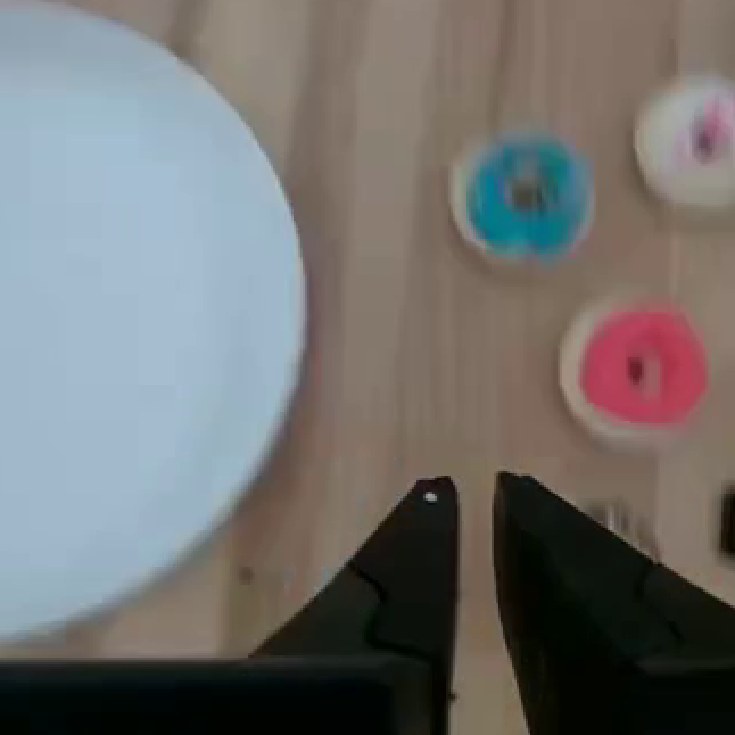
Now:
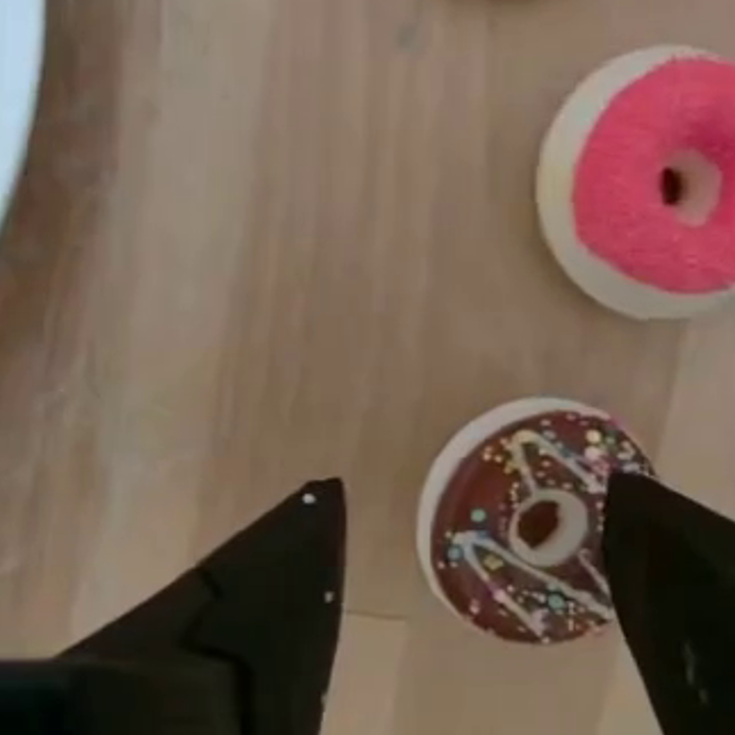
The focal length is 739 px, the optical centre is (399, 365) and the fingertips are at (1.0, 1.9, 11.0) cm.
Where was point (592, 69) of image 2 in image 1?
[581, 307]
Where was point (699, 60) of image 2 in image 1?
[638, 307]
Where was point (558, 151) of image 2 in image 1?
[569, 356]
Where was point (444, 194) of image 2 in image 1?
[505, 383]
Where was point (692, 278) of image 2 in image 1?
[655, 422]
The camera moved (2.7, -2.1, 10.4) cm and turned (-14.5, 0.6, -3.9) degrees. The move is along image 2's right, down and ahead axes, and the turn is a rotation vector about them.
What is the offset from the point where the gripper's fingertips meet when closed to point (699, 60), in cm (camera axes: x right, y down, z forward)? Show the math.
In image 1: (638, 307)
Lens distortion: small
Corrected for the turn = (638, 307) rotated by (14.5, -0.6, 3.9) degrees = (652, 129)
Disparity in y = 129 - 60 = 69 px
Pixels from centre = 129 - 365 = -236 px
Depth = (focal length × move down - pixels from centre × move ahead) / disparity = (739 × (-2.1) - (-236) × 10.4) / 69 = (-1551.9 - (-2454.4)) / 69 = 902.5 / 69 = 13.1 cm
Right of the camera = (x - centre x) × depth / focal length = (699 - 399) × 13.1 / 739 = 5.3 cm
Down from the camera = (y - centre y) × depth / focal length = (60 - 365) × 13.1 / 739 = -5.4 cm
From the fingertips = (right, down, depth) - fingertips = (5.3, -5.4, 13.1) - (1.0, 1.9, 11.0) = (4.3, -7.3, 2.1) cm
Between the fingers? no
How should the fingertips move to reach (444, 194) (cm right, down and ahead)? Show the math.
In image 1: (505, 383)
Lens distortion: small
Corrected for the turn = (505, 383) rotated by (14.5, -0.6, 3.9) degrees = (505, 200)
Disparity in x = 505 - 444 = 61 px
Pixels from centre = 505 - 399 = 106 px
Depth = (focal length × move right - pixels from centre × move ahead) / disparity = (739 × 2.7 - 106 × 10.4) / 61 = (1995.3 - 1102.4) / 61 = 892.9 / 61 = 14.6 cm
Right of the camera = (x - centre x) × depth / focal length = (444 - 399) × 14.6 / 739 = 0.9 cm
Down from the camera = (y - centre y) × depth / focal length = (194 - 365) × 14.6 / 739 = -3.4 cm
From the fingertips = (right, down, depth) - fingertips = (0.9, -3.4, 14.6) - (1.0, 1.9, 11.0) = (-0.1, -5.3, 3.6) cm
Between the fingers? no
